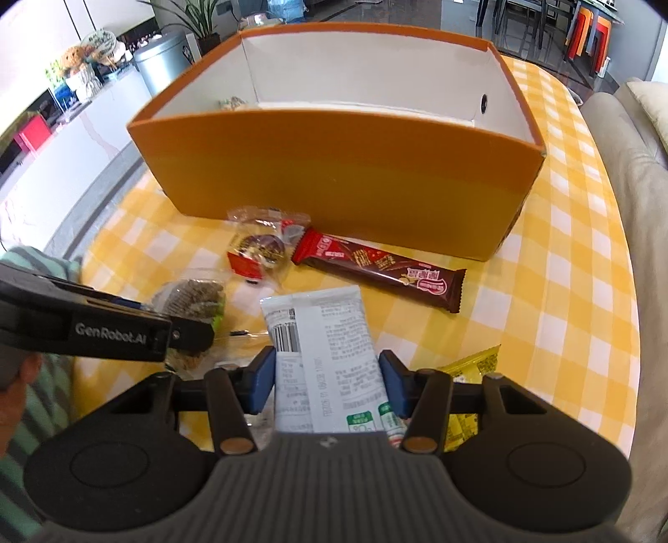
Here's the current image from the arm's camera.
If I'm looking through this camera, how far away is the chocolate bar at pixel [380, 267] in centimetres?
21.8
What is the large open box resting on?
The large open box is on a table covered with a checked cloth.
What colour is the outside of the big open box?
Orange-brown
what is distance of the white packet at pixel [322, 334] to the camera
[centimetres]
14.5
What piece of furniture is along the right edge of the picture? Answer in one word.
Sofa
